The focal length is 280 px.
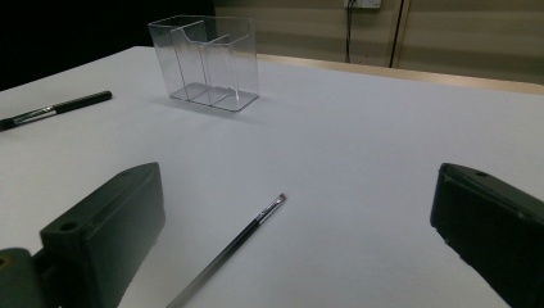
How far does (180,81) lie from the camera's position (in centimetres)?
37.5

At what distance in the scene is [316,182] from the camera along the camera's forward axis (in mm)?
241

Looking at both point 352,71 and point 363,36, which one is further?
point 363,36

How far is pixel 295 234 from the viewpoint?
19.9cm

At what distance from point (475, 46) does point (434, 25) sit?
0.661ft

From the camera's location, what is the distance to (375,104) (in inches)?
13.75

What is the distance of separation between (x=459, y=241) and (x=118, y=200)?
0.091 metres

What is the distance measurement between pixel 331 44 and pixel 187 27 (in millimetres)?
1306

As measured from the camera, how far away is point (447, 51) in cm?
129.5

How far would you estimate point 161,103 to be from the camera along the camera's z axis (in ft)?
1.292

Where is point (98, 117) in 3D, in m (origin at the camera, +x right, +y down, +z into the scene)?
(-0.230, -0.048, 0.369)

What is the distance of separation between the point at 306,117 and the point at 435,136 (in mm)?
139

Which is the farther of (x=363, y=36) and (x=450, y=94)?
(x=363, y=36)

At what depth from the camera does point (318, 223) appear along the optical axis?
0.674ft

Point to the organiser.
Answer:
(204, 60)

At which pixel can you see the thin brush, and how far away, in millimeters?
(229, 250), 190 millimeters

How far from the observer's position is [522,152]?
0.842ft

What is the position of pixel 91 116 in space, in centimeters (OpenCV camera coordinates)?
(-24.3, -5.0, 37.5)

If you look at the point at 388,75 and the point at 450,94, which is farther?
the point at 388,75
